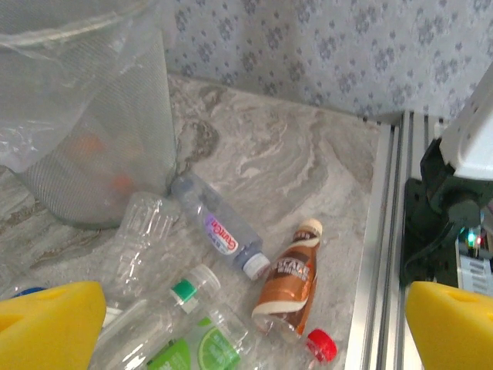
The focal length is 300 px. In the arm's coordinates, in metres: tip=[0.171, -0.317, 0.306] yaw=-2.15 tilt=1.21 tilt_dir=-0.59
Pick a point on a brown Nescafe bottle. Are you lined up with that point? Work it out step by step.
Brown Nescafe bottle: at (288, 292)
Spot straight below the gripper: below the picture
Gap right in the picture: about 0.041 m
Gap up in the picture: about 0.103 m
Picture right, in the arm's axes = (cos(yaw), sin(yaw)) = (cos(-2.15), sin(-2.15)) = (-0.547, -0.837)
Picture up, in the arm's axes = (-sin(yaw), cos(yaw)) = (0.837, -0.547)
Move = gap right * picture right + gap up * picture up = 0.041 * (-0.547, -0.837) + 0.103 * (0.837, -0.547) = (0.064, -0.091) m
New position = tip + move = (0.171, -0.317) + (0.064, -0.091) = (0.235, -0.408) m
Length of the move = sqrt(0.064^2 + (-0.091)^2) = 0.111 m
Lined up (within 0.02 m)? 0.111 >= 0.02, so no
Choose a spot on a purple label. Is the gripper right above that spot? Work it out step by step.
Purple label: at (221, 239)
Spot straight below the gripper: below the picture
Gap right in the picture: about -0.036 m
Gap up in the picture: about 0.175 m
Picture right, in the arm's axes = (cos(yaw), sin(yaw)) = (cos(-2.15), sin(-2.15)) = (-0.547, -0.837)
Picture up, in the arm's axes = (-sin(yaw), cos(yaw)) = (0.837, -0.547)
Move = gap right * picture right + gap up * picture up = -0.036 * (-0.547, -0.837) + 0.175 * (0.837, -0.547) = (0.166, -0.066) m
New position = tip + move = (0.171, -0.317) + (0.166, -0.066) = (0.337, -0.383) m
Length of the move = sqrt(0.166^2 + (-0.066)^2) = 0.179 m
Lined up (within 0.02 m)? 0.179 >= 0.02, so no
